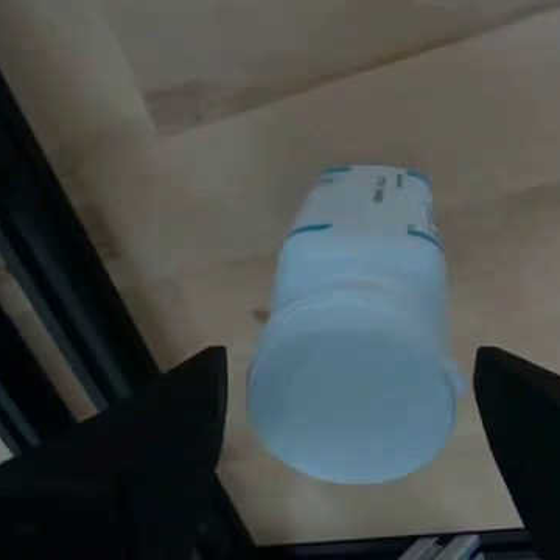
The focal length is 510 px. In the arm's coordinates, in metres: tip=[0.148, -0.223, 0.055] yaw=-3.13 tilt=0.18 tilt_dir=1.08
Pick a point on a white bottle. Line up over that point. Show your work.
White bottle: pixel (355, 343)
Where the gripper would land: (357, 372)
Error right in the picture ≈ -0.001 m
Error up in the picture ≈ 0.017 m
Picture right, in the arm's axes = (cos(yaw), sin(yaw)) = (cos(-3.13), sin(-3.13)) = (-1.000, -0.012)
Picture up, in the arm's axes = (-sin(yaw), cos(yaw)) = (0.012, -1.000)
Move = error right × picture right + error up × picture up = -0.001 × (-1.000, -0.012) + 0.017 × (0.012, -1.000) = (0.001, -0.017) m
New position = tip + move = (0.148, -0.223) + (0.001, -0.017) = (0.149, -0.240) m
Distance to move = √(0.001² + (-0.017)²) = 0.017 m
Lined up before moving (within 0.02 m)? 0.017 < 0.02, so yes
